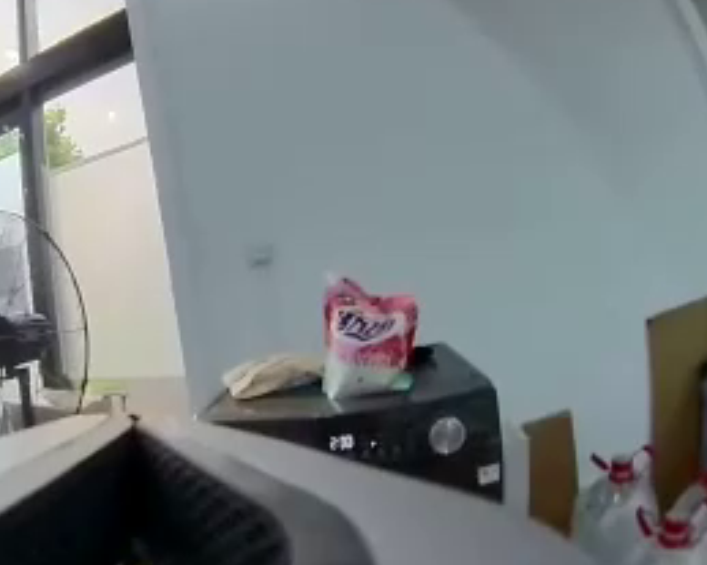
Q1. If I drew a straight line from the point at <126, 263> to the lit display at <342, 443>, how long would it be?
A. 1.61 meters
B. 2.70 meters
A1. A

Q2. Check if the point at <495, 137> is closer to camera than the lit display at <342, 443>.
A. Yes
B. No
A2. B

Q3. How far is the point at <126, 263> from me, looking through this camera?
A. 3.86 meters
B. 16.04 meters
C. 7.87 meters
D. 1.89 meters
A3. D

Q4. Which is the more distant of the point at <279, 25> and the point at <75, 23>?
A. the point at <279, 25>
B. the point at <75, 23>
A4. B

